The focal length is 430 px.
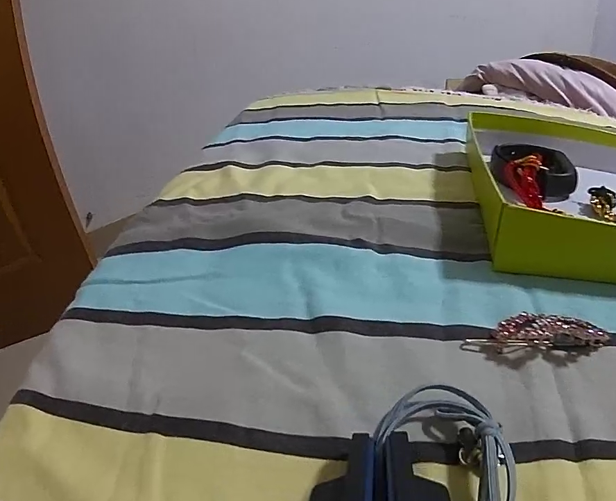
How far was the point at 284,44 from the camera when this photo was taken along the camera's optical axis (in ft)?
3.752

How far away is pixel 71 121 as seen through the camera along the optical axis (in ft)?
3.428

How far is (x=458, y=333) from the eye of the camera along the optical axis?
153 millimetres

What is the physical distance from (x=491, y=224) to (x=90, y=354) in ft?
0.616

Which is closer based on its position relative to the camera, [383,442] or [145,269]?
[383,442]

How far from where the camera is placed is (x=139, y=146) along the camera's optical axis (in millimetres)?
1159

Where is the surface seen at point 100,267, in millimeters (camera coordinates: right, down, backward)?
(-116, 5, -219)

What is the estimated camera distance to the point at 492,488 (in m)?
0.097

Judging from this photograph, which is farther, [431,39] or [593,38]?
[593,38]

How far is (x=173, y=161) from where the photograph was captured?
121.8cm

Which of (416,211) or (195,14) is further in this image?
(195,14)

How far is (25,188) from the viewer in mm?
775

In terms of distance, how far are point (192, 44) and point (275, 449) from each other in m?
1.182

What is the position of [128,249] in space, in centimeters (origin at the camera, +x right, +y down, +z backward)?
(-10.2, -0.4, -22.7)

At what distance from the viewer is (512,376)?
0.134 m

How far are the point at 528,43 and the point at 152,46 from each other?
1.310m

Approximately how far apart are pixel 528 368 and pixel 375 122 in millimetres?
271

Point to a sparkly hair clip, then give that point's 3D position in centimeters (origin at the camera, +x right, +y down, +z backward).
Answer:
(536, 335), at (8.6, 3.0, -14.3)
